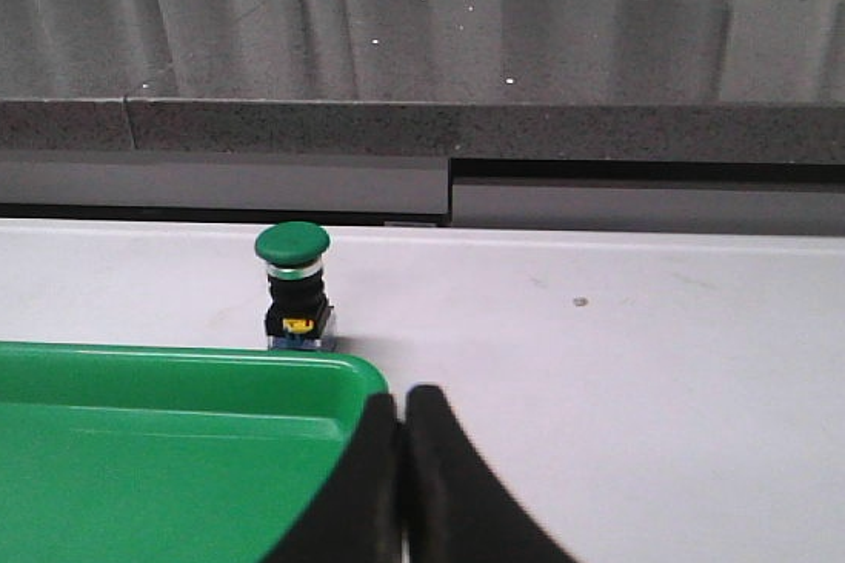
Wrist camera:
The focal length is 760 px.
**Question:** The green plastic tray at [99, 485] is the target. How far do I shift sideways and vertically to align in inches?
**Answer:** Left: 5 inches / down: 6 inches.

**Question:** Along the approach direction, how far must the gripper still advance to reach the green plastic tray in inches?
**Answer:** 7 inches.

**Question:** What advance is still needed to bring the fingertips level with the small green mushroom-cap push button at [290, 243] in inches?
**Answer:** 10 inches.

**Question:** Exercise: find the lateral displacement from the fingertips to the small green mushroom-cap push button at [290, 243]. Give it in inches.
**Answer:** Left: 2 inches.

